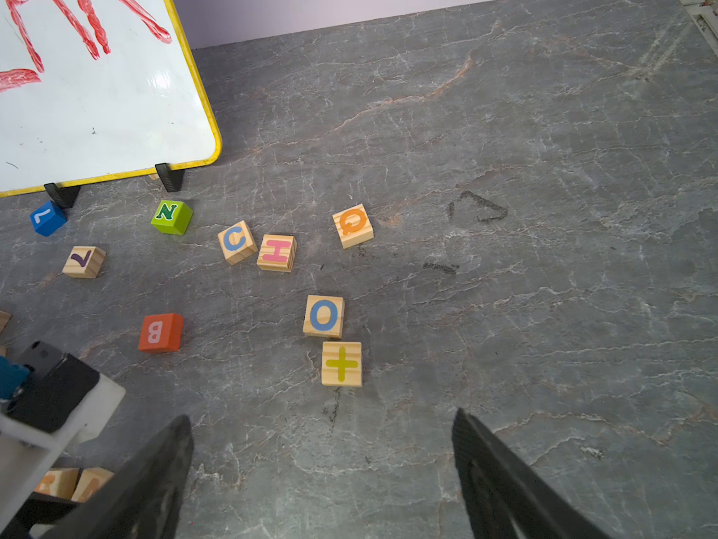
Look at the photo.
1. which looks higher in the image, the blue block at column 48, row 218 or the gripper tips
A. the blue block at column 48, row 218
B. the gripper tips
A.
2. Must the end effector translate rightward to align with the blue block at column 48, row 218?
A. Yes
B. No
B.
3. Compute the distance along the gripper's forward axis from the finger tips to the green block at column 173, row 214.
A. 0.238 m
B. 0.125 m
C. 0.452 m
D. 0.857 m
A.
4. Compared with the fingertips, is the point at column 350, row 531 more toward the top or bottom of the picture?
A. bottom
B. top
A.
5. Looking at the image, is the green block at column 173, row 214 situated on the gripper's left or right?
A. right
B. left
B.
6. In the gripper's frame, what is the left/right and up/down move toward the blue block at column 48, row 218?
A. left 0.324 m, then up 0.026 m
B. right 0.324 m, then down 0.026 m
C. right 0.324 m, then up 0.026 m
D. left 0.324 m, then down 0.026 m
D.
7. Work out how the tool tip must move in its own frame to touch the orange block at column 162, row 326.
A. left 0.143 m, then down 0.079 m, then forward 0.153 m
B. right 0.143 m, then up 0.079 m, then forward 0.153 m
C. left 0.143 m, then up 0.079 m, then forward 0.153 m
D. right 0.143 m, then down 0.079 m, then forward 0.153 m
A.
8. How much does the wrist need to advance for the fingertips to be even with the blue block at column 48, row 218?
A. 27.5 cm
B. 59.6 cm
A.
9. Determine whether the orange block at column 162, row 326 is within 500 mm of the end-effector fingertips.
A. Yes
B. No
A.
